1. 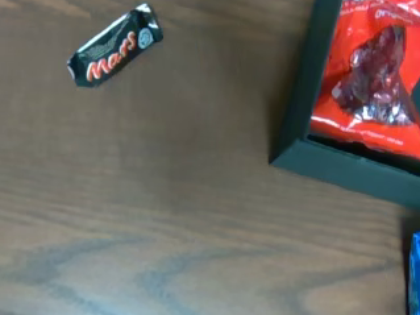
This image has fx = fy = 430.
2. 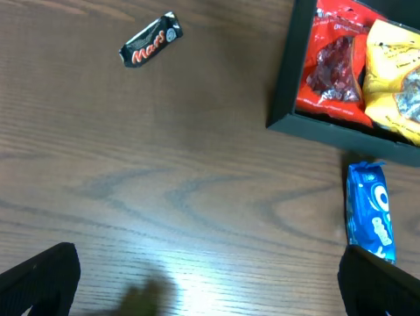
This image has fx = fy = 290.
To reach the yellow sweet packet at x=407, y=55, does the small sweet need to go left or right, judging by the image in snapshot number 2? Right.
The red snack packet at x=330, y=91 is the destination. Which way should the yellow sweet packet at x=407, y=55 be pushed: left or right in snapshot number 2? Left.
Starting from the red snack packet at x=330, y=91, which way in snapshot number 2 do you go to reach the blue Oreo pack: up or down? Down.
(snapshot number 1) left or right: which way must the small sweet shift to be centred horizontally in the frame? Right.
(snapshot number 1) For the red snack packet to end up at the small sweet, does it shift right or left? Left.
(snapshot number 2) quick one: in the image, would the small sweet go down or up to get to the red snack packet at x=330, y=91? Down.
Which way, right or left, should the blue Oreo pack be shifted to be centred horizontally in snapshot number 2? Left.
